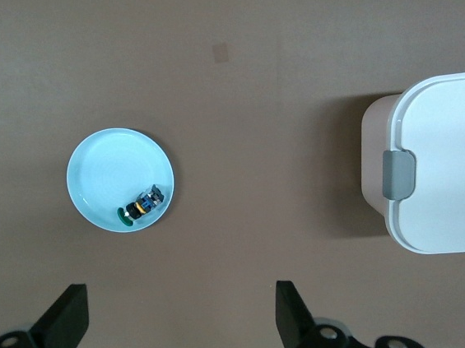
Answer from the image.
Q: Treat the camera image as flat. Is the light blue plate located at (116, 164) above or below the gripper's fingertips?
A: above
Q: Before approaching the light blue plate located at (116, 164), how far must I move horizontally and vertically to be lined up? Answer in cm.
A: left by 14.4, up by 3.4
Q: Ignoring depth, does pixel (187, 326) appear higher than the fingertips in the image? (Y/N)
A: N
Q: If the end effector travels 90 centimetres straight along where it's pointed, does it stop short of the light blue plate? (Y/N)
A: N
